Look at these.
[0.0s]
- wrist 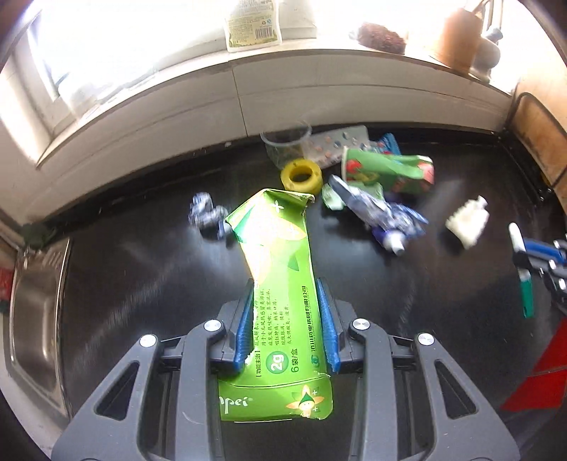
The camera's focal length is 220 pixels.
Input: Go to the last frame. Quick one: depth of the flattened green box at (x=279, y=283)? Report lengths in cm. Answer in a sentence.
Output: Relative to the camera, the flattened green box at (x=279, y=283) sits at a depth of 9.7 centimetres.
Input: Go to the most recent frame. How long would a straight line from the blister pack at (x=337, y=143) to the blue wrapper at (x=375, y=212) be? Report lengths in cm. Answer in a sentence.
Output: The vector from the blister pack at (x=337, y=143) to the blue wrapper at (x=375, y=212) has a length of 14.3 centimetres.
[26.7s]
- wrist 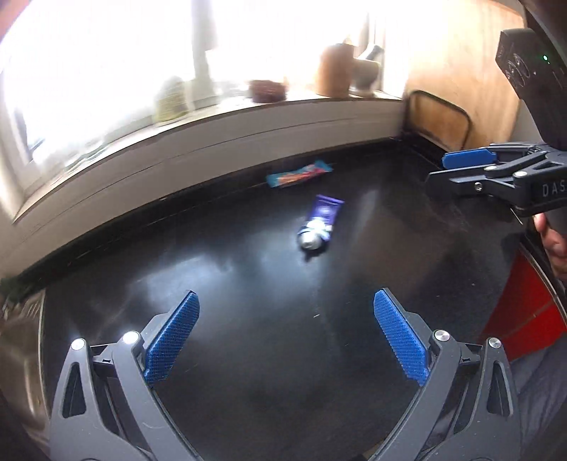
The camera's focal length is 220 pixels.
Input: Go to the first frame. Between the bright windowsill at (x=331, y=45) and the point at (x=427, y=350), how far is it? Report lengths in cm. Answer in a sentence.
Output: Going straight from the point at (x=427, y=350) to the bright windowsill at (x=331, y=45) covers 34.8 centimetres.
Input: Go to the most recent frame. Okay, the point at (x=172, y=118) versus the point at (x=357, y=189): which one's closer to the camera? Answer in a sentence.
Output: For the point at (x=172, y=118) versus the point at (x=357, y=189), closer to the camera is the point at (x=172, y=118).
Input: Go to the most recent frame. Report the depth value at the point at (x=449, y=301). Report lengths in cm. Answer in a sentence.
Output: From the lens, the point at (x=449, y=301) is about 26.8 centimetres away.
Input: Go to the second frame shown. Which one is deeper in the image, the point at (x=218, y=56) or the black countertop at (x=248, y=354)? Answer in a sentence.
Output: Between the black countertop at (x=248, y=354) and the point at (x=218, y=56), the one lying at greater depth is the point at (x=218, y=56).
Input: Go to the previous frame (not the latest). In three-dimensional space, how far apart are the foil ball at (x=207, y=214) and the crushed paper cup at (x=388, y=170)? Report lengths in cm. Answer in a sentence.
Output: Going straight from the foil ball at (x=207, y=214) to the crushed paper cup at (x=388, y=170) covers 24.0 centimetres.
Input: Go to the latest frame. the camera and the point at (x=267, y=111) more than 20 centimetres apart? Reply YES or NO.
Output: YES
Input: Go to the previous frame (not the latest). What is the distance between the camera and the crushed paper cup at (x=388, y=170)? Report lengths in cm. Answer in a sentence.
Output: The depth of the crushed paper cup at (x=388, y=170) is 25.0 centimetres.
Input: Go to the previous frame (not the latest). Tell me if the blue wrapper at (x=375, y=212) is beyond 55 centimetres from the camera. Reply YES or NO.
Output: NO
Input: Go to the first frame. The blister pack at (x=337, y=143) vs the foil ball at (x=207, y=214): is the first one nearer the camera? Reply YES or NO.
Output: NO
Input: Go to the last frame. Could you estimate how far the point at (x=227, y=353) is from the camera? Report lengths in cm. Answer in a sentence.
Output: The point at (x=227, y=353) lies at roughly 24.0 centimetres from the camera.
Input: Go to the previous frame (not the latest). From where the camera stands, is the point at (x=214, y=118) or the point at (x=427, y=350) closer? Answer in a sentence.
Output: Of the point at (x=214, y=118) and the point at (x=427, y=350), the lower depth value goes to the point at (x=427, y=350).
